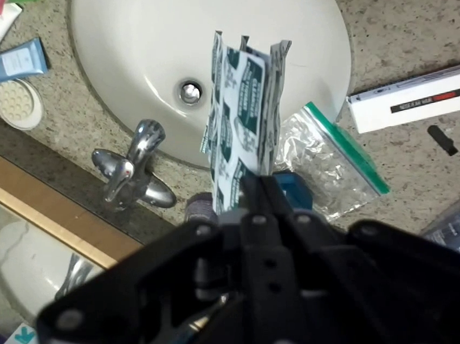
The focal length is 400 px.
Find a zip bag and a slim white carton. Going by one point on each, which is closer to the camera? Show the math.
Zip bag: pixel (317, 163), depth ~ 56.4 cm
Slim white carton: pixel (428, 96), depth ~ 45.1 cm
Depths: 45.1 < 56.4
Closer to the camera: slim white carton
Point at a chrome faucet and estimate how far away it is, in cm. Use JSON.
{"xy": [133, 171], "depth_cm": 53.8}
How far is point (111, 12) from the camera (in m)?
0.569
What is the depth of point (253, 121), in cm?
16.4
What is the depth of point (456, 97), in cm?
44.4
